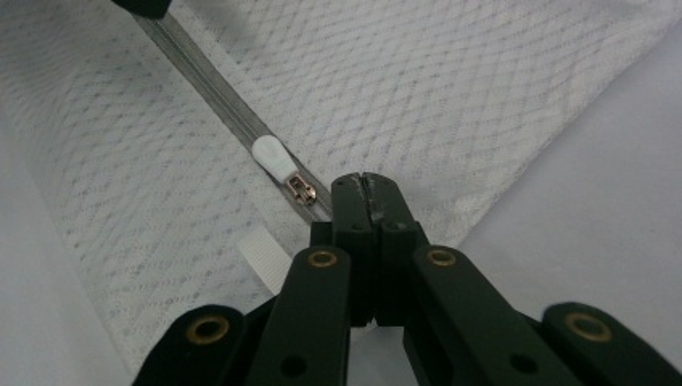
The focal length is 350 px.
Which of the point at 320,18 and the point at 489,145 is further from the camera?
the point at 320,18

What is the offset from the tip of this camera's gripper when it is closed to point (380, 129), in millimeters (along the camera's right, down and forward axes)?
(6, -30, 16)

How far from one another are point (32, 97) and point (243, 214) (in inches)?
5.15

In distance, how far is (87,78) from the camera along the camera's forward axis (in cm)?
16.0

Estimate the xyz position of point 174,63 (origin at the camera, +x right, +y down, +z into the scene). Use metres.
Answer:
(-0.075, -0.058, 0.157)

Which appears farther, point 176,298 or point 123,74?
point 123,74

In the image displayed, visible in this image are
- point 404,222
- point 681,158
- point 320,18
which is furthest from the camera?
point 320,18

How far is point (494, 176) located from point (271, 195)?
75 millimetres

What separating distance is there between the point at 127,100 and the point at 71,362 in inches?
4.05

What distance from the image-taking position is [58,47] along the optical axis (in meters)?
0.176

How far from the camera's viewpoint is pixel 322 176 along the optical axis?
0.405ft

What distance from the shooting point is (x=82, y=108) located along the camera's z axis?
153mm

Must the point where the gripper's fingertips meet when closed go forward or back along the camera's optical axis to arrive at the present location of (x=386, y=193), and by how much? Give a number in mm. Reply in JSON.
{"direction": "back", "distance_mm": 25}

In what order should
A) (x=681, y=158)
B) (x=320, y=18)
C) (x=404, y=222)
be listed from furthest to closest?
(x=320, y=18)
(x=681, y=158)
(x=404, y=222)

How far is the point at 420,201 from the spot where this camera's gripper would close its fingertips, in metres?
0.018

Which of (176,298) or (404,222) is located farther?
(176,298)

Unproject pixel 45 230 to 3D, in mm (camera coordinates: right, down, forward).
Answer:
(-115, 15, 135)

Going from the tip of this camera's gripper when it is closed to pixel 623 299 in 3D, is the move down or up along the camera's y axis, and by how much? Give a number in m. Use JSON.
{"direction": "down", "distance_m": 0.023}

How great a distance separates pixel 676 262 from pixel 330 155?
0.107 m

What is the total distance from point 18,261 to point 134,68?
92 mm

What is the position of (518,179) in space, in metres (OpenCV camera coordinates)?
(0.058, -0.004, 0.113)

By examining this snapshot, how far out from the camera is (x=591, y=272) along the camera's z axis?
99mm

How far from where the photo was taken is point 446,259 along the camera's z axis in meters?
0.070

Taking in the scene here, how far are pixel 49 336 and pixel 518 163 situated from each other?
16.7 cm

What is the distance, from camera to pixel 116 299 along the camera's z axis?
115 millimetres

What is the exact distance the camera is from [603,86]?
121 mm

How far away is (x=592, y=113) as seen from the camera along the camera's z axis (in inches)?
4.66
